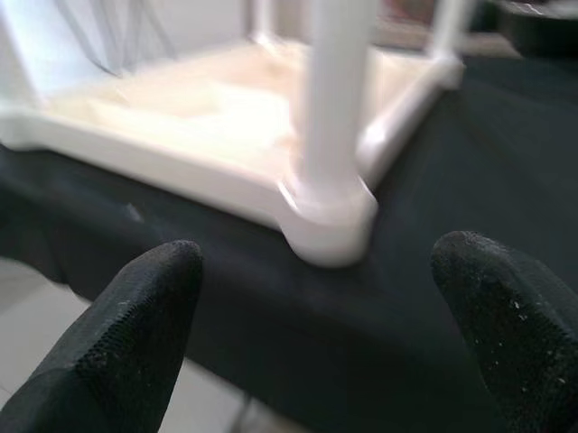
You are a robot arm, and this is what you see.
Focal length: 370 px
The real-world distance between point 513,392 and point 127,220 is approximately 8.8 inches.
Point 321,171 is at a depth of 7.1 inches.
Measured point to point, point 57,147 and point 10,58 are 3.2 inches apart.
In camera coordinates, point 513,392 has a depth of 2.7 inches.
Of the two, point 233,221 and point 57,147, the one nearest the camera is point 233,221.
